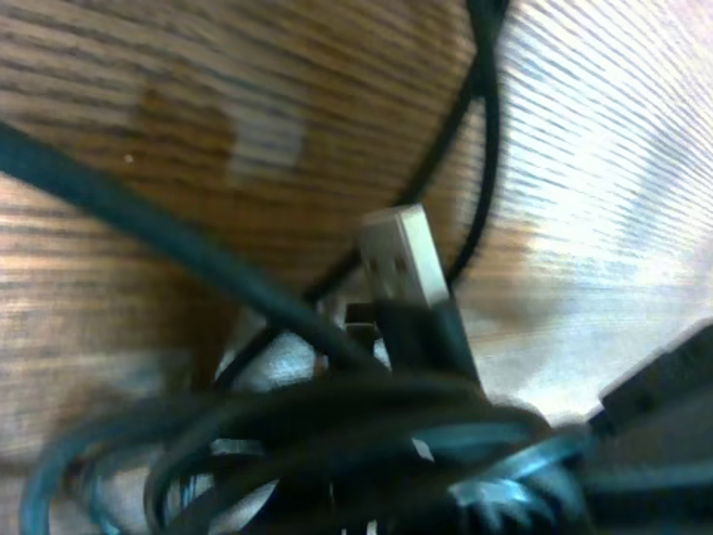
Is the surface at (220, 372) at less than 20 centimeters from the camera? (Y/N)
Y

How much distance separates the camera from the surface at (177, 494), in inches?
Roughly 2.6 inches

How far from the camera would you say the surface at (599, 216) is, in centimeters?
Roughly 16.1 centimeters

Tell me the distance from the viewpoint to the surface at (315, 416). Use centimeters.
Roughly 6.7 centimeters

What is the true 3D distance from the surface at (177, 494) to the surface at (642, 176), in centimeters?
Roughly 17.0 centimeters

